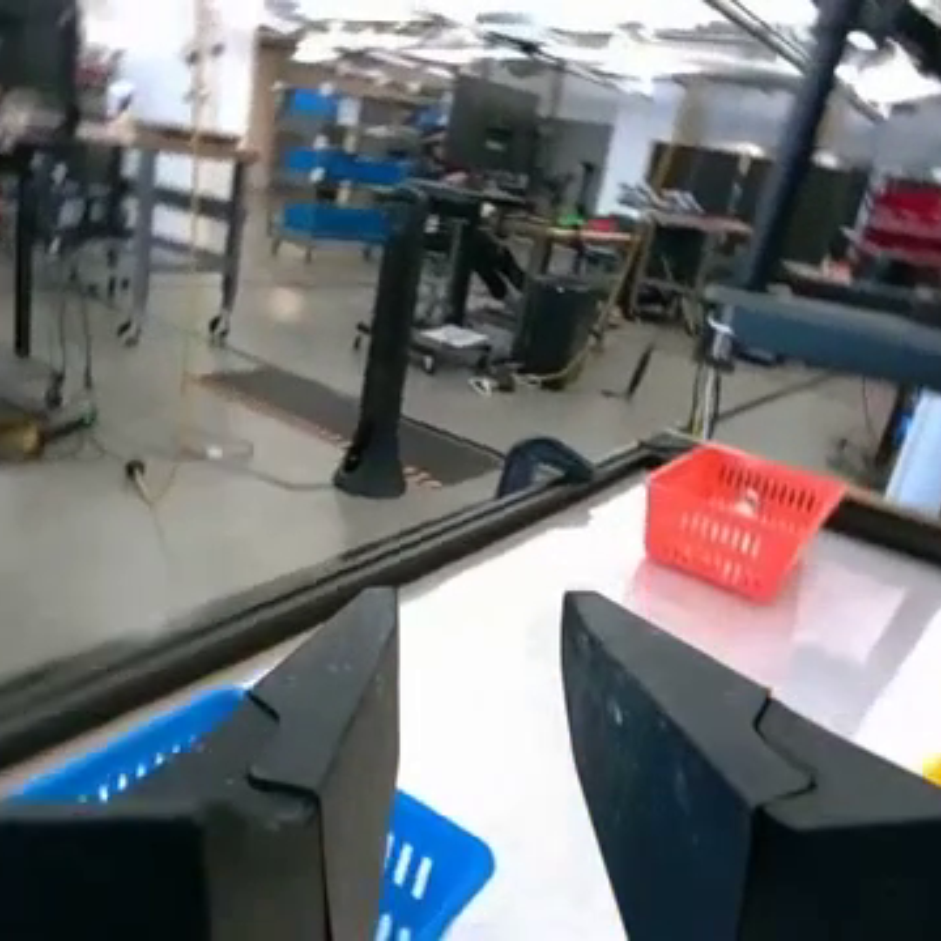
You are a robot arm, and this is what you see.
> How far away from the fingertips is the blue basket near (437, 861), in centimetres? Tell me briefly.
I'd put it at 16.0cm.
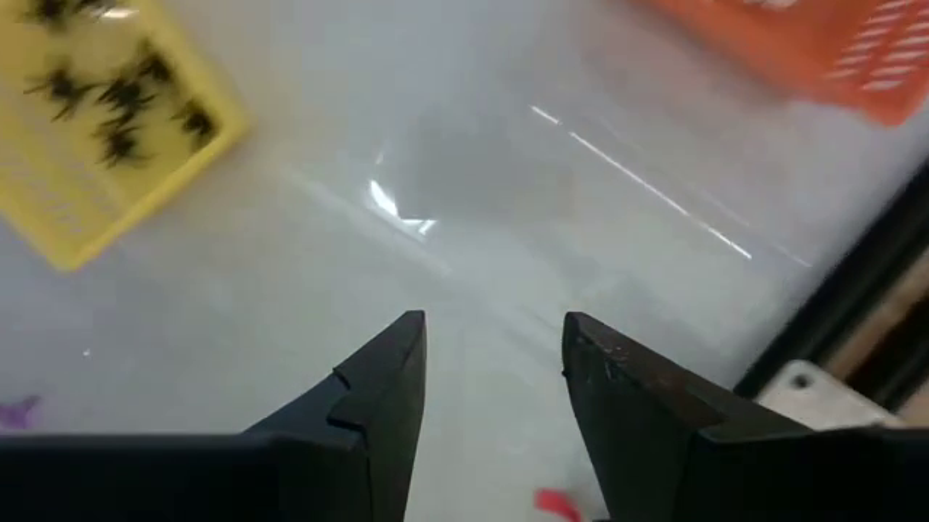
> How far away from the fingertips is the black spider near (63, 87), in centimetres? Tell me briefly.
I'd put it at 28.9cm.
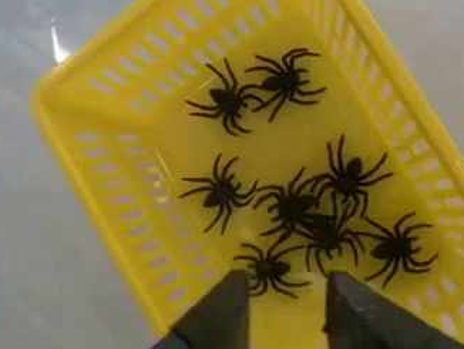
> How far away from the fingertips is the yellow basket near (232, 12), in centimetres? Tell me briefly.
I'd put it at 11.8cm.
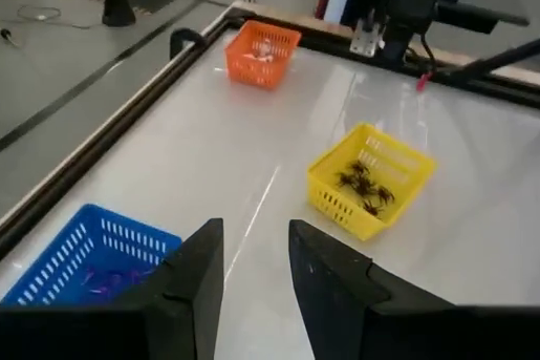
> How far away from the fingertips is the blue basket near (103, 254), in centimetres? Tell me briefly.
I'd put it at 29.9cm.
